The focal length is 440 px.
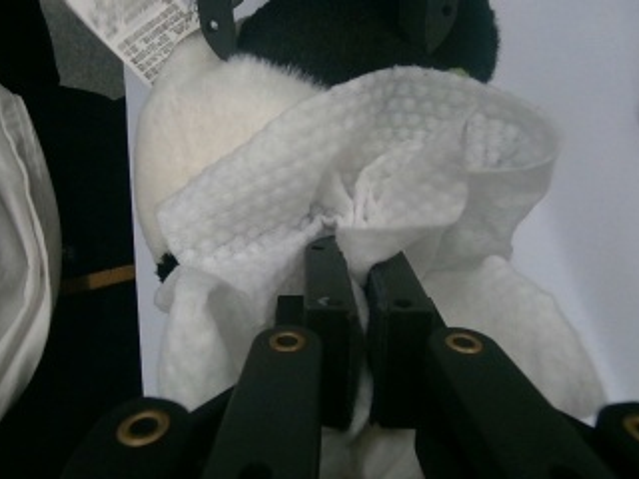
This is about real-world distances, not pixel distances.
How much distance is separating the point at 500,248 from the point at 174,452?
0.287ft

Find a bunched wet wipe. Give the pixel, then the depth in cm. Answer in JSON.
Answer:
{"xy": [350, 170], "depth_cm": 9.7}

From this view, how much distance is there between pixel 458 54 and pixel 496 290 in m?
0.07

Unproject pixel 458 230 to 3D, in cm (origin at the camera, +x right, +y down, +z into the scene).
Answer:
(3.1, -0.2, 9.9)

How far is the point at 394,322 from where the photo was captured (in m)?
0.07

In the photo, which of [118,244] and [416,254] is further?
[118,244]

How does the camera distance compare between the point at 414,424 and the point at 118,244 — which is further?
the point at 118,244

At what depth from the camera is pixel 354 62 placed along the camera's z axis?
0.12 m

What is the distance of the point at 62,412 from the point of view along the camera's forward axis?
28.4 centimetres

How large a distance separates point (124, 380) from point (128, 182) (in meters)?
0.16

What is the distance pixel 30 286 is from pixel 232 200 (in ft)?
0.80

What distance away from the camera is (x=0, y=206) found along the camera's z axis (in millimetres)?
276

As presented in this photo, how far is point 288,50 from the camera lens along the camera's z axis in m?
0.12

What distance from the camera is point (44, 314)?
0.27 meters

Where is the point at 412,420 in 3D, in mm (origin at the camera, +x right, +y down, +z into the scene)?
(16, 32, 77)

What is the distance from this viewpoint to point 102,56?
1.19 metres

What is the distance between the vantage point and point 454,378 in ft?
0.20
